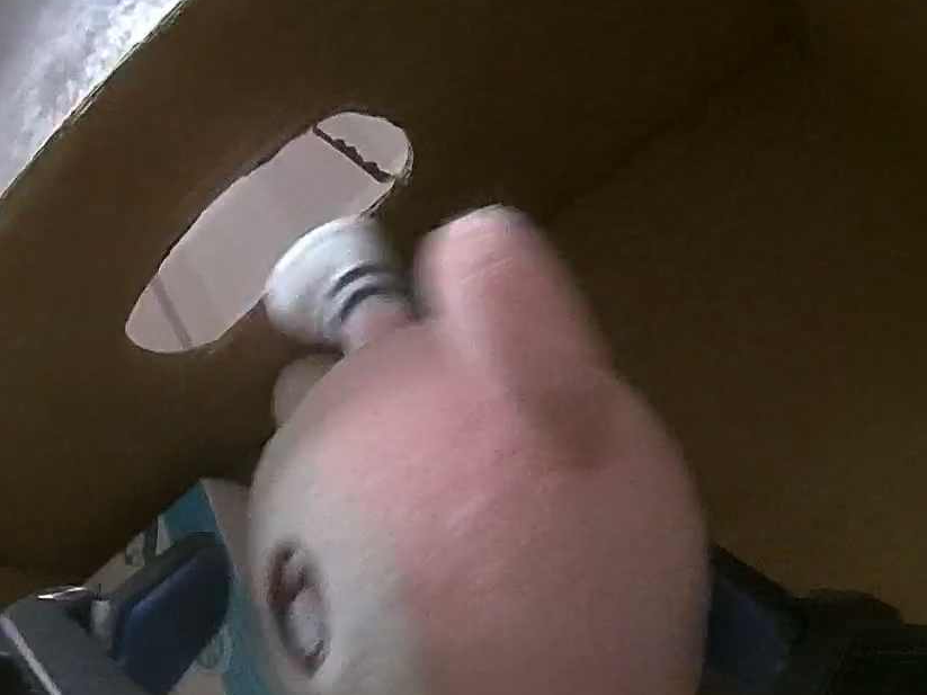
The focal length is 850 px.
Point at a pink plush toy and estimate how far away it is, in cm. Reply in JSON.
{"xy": [478, 537], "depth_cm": 10.8}
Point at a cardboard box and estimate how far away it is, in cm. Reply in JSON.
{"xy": [921, 116], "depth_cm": 15.1}
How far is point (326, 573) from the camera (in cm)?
11.1
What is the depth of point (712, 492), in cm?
16.4
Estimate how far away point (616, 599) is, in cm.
10.7
